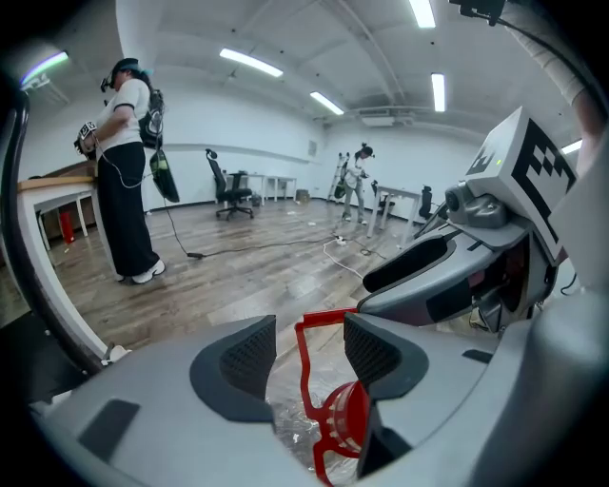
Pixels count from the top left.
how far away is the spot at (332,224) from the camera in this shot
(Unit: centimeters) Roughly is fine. The camera is 250 cm from the spot at (332,224).
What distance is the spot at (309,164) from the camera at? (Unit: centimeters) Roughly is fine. That's 507 cm.
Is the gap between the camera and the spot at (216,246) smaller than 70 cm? Nope.
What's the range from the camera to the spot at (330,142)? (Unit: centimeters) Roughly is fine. That's 488 cm.
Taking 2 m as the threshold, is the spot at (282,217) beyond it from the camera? Yep.
